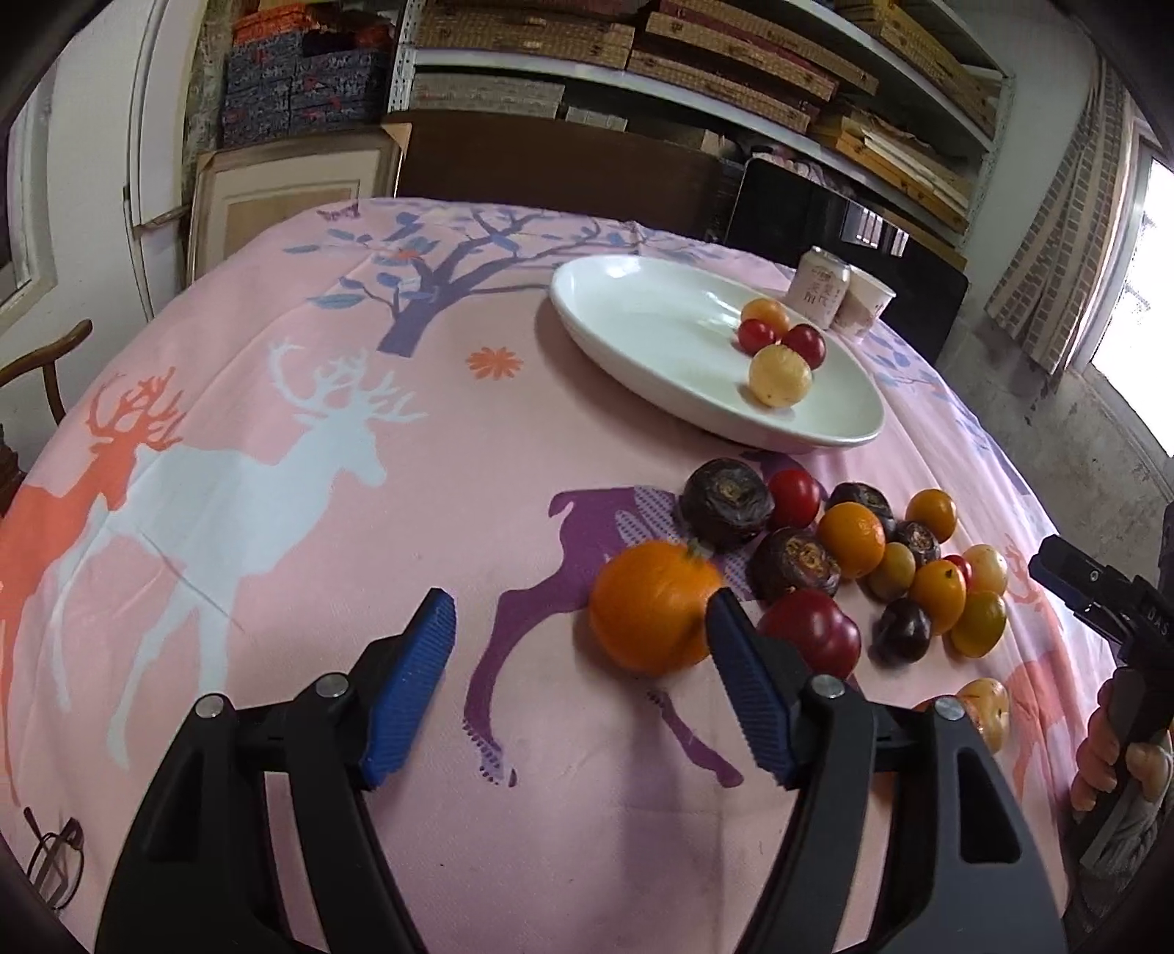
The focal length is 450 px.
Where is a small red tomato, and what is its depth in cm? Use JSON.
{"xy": [805, 339], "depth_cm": 31.5}
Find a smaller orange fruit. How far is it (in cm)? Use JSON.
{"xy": [850, 528], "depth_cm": 18.1}
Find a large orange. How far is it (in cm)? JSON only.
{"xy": [650, 597], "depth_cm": 12.8}
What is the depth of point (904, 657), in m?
0.154
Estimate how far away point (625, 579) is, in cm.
13.3
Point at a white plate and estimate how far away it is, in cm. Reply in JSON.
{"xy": [658, 323], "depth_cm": 33.3}
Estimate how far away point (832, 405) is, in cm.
30.1
